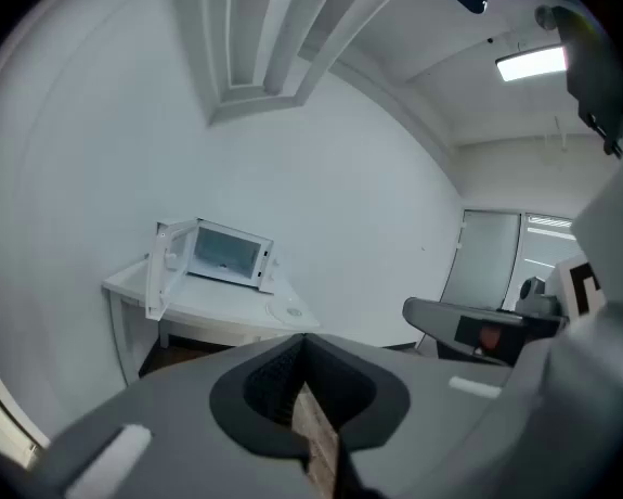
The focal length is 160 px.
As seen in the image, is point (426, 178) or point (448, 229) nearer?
point (426, 178)

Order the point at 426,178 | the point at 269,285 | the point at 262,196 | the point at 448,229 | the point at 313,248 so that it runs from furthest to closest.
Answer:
the point at 448,229
the point at 426,178
the point at 313,248
the point at 262,196
the point at 269,285

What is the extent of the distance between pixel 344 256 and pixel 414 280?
111.4cm

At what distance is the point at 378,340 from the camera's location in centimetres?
169.3

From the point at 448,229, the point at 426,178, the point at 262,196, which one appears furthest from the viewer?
the point at 448,229

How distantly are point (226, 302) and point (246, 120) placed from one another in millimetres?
1066

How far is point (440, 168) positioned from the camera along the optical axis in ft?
5.58

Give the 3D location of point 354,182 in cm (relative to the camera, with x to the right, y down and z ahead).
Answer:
(34.0, -52.4, 121.9)

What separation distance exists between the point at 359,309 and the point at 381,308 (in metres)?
0.32

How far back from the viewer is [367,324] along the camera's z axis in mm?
1564

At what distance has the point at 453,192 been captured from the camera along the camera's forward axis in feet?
6.23

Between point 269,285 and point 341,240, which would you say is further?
point 341,240

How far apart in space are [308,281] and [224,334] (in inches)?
30.55

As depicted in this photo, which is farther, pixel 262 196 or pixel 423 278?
pixel 423 278

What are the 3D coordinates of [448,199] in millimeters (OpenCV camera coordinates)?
(1872, -707, 1843)

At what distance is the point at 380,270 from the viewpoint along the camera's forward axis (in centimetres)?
149.1

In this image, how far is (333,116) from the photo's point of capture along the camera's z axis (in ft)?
3.49

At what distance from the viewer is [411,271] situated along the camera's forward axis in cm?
169.7

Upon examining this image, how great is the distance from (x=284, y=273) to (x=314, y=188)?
24.96 inches

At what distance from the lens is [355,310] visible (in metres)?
1.46

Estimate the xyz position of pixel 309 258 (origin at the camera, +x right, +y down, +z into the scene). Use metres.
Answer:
(-0.016, 0.067, 1.180)

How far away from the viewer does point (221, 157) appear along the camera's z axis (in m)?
0.84

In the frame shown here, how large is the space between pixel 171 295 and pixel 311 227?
2.984 feet
